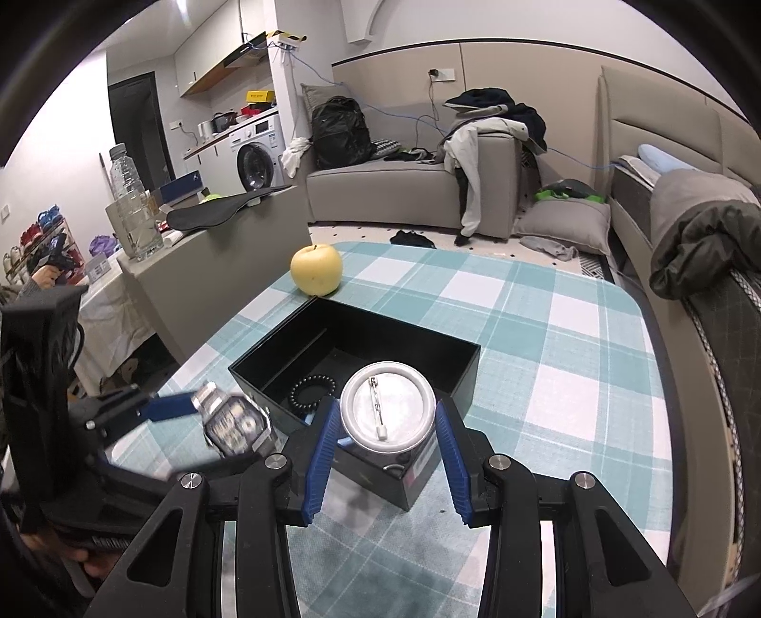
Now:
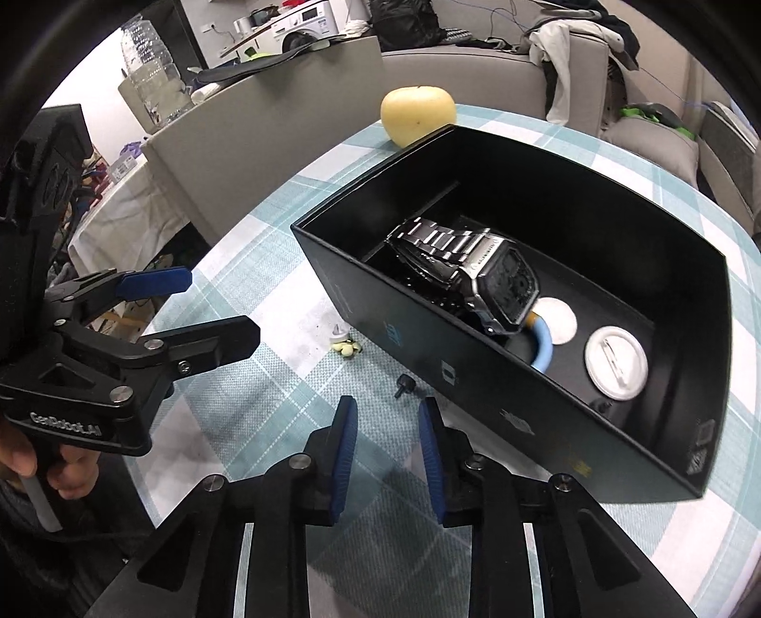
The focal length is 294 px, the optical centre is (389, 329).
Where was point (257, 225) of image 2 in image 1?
[211, 352]
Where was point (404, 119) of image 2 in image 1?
[304, 275]
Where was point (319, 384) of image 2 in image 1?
hidden
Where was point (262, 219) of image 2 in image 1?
[214, 348]
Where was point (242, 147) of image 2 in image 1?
[199, 288]
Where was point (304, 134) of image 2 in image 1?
[243, 277]
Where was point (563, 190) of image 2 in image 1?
[377, 330]
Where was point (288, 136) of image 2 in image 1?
[232, 279]
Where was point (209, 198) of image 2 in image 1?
[176, 325]
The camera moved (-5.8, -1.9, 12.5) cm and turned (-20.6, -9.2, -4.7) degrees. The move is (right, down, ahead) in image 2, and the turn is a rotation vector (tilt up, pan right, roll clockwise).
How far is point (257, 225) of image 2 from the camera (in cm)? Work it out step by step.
Same point in image 1: (211, 352)
Lens distortion: too large to triangulate
Depth by eye ≈ 24.6 cm
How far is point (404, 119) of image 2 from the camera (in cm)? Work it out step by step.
Same point in image 1: (304, 275)
Lens distortion: too large to triangulate
Depth by eye ≈ 21.9 cm
